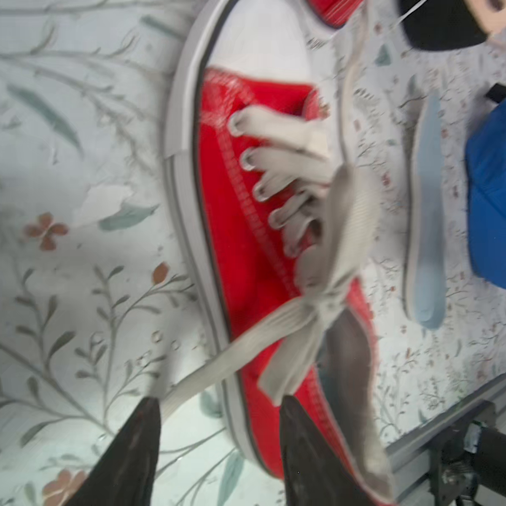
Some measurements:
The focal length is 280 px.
Operator: how much further forward from the fingertips to the insole
a: 1111 mm b: 654 mm c: 227 mm d: 385 mm
Robot: c
Operator: Is the insole right of the gripper or left of it?
a: right b: left
Robot: a
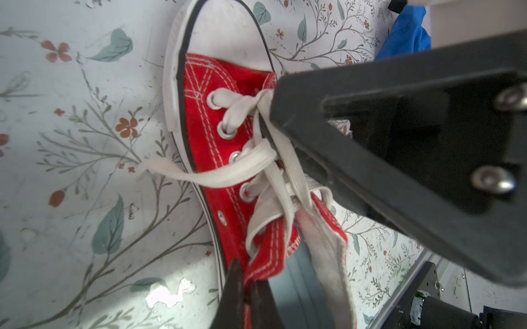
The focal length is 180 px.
Operator: how much further forward from the fingertips to the shoe seen at [205, 137]
a: 29 mm b: 14 mm
Robot: a
Operator: Is the shoe seen at [205, 137] right of the gripper or left of it?
a: left b: right
Robot: a
